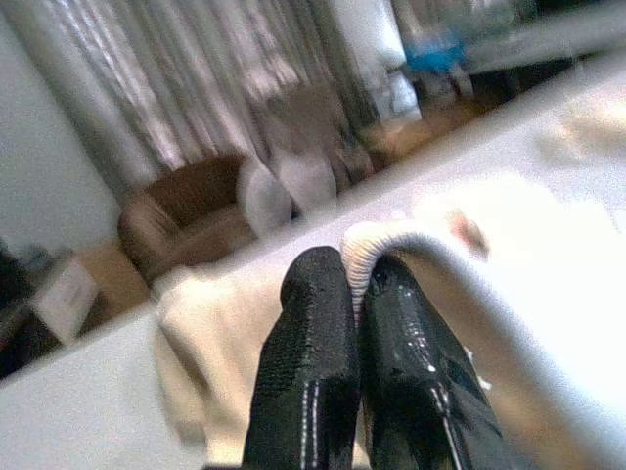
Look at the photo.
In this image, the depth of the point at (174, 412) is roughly 29.9 cm.
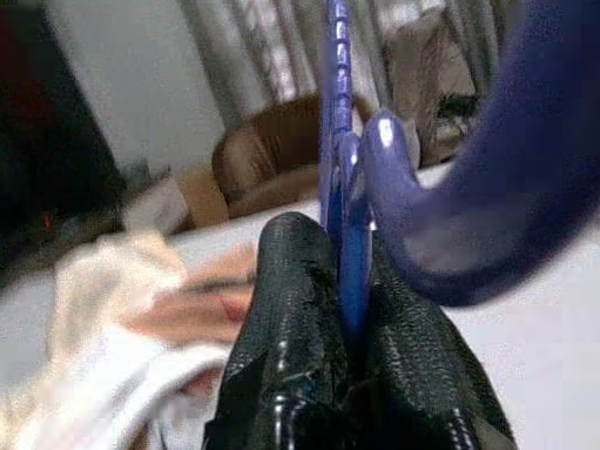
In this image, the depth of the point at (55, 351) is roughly 41.6 cm.
